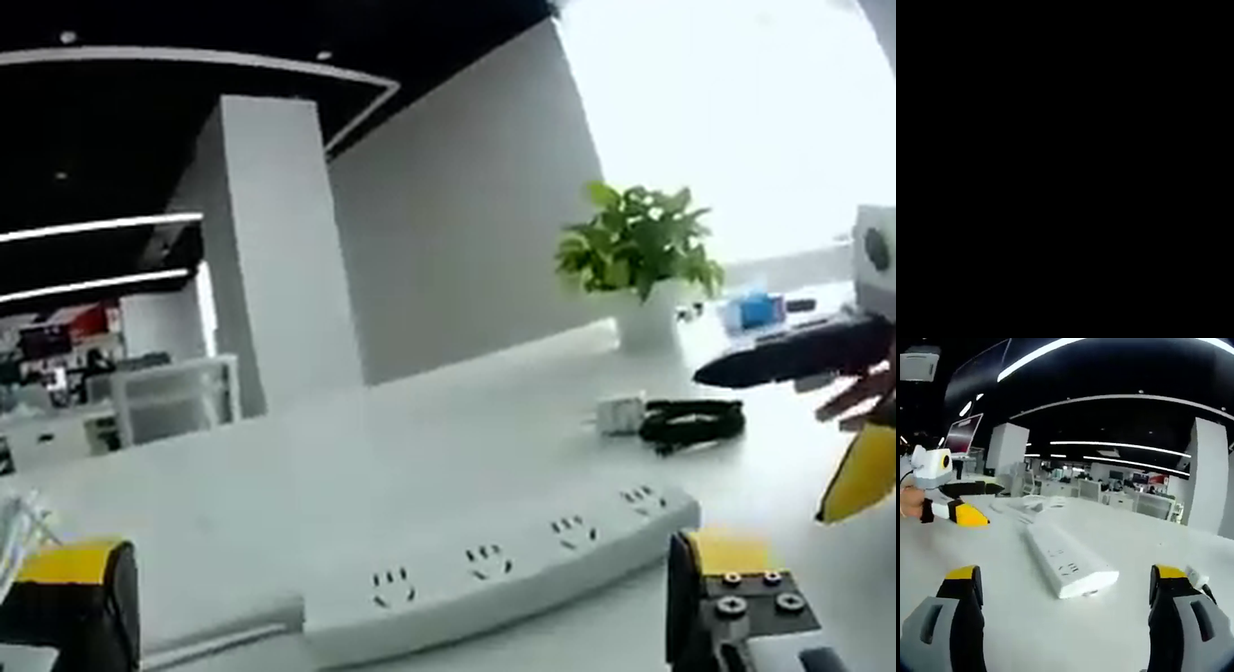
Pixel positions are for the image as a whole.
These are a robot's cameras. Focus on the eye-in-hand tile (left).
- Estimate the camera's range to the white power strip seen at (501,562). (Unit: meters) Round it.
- 0.21 meters
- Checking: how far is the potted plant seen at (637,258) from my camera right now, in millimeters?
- 892 millimeters
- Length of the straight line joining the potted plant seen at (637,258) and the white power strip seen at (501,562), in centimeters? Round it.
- 81 centimeters
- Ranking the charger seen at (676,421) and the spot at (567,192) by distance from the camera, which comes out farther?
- The spot at (567,192)
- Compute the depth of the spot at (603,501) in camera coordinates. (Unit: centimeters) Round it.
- 24 centimeters
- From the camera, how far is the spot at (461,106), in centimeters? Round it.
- 270 centimeters
